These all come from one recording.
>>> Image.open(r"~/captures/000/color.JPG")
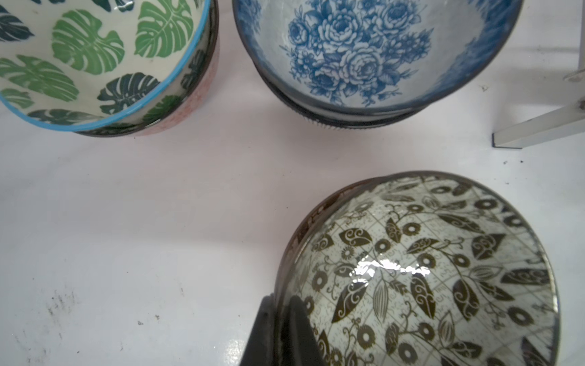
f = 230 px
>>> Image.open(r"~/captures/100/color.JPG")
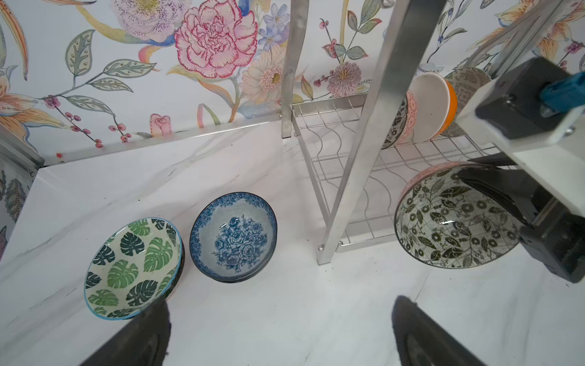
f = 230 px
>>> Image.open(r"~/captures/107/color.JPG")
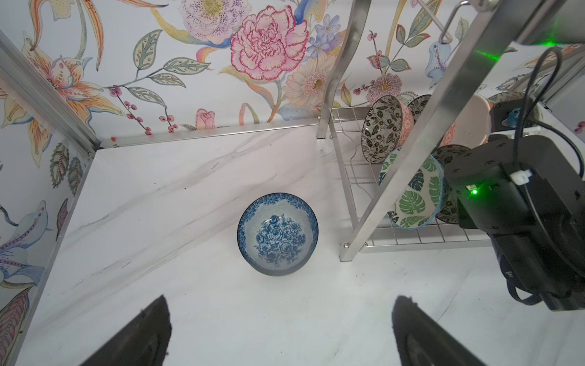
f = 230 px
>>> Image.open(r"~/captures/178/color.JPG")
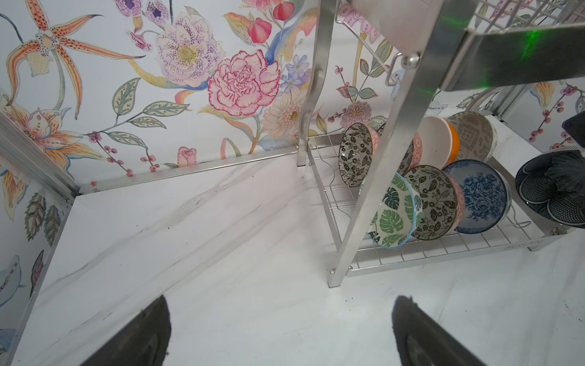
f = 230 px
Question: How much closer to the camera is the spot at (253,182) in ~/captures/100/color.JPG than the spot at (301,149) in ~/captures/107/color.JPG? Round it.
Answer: 3 inches

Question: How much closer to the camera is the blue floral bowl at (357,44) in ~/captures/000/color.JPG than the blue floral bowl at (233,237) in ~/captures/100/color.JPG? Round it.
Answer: 8 inches

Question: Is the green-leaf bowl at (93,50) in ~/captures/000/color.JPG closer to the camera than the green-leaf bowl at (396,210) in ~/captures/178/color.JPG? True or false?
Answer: True

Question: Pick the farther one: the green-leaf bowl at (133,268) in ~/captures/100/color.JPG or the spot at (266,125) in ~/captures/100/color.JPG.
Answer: The spot at (266,125) in ~/captures/100/color.JPG

